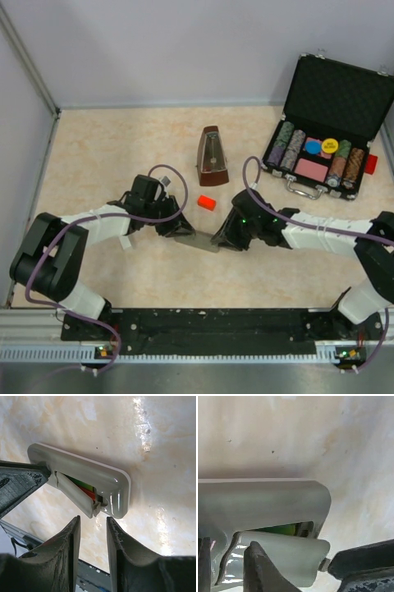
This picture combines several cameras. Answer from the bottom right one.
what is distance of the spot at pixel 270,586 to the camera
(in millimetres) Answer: 100 millimetres
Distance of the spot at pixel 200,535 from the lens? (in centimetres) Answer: 14.5 centimetres
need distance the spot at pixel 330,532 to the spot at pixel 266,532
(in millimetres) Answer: 119 millimetres
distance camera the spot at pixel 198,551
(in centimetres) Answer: 12.6 centimetres
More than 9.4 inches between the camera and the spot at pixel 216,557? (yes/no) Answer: no
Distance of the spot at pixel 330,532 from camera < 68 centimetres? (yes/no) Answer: yes
